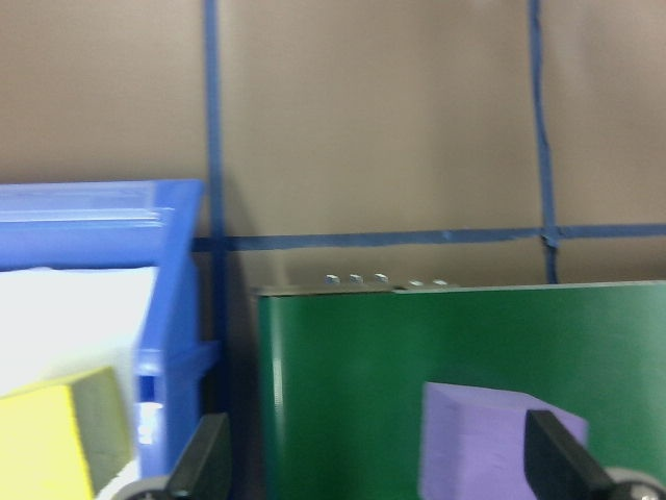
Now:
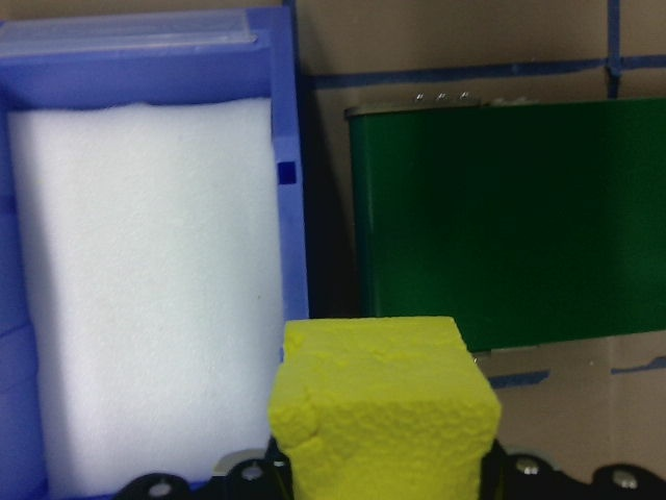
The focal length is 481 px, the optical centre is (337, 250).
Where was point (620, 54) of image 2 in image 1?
[556, 224]
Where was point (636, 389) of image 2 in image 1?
out of view
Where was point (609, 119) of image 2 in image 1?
[535, 305]
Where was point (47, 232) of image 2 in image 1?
out of view
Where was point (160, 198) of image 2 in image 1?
[55, 366]
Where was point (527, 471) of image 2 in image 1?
on the gripper
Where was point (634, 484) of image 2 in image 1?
on the gripper
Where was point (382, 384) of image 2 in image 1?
out of view
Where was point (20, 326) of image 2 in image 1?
out of view
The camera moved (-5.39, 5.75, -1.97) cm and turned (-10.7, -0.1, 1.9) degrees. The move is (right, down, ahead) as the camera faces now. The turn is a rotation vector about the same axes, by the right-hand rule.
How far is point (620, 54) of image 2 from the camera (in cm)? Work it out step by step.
Same point in image 1: (556, 224)
Lens distortion: small
With the camera's turn undone = (556, 224) rotated by (10.7, 0.1, -1.9) degrees = (561, 124)
Disparity in y = 124 - 54 = 70 px
Pixels from centre = 124 - 250 = -126 px
Depth = (focal length * move down - pixels from centre * move ahead) / disparity = (481 * 5.75 - (-126) * (-1.97)) / 70 = (2765.75 - 248.22) / 70 = 2517.53 / 70 = 36.0 cm
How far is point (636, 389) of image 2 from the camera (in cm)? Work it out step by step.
Same point in image 1: out of view, so can't triangulate
Depth by eye ≈ 38.8 cm
